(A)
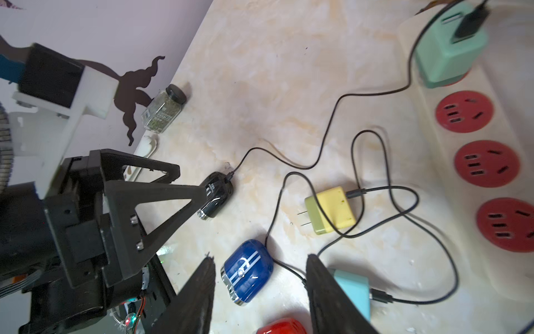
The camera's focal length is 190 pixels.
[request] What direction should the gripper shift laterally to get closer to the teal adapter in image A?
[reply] right
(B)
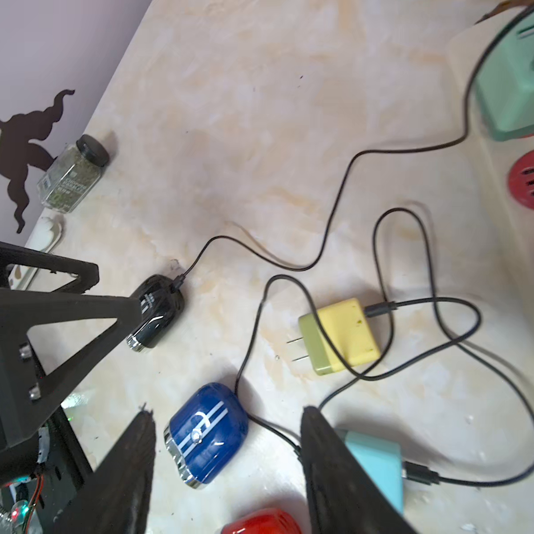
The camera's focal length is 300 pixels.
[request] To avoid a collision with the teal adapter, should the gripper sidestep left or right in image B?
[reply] left
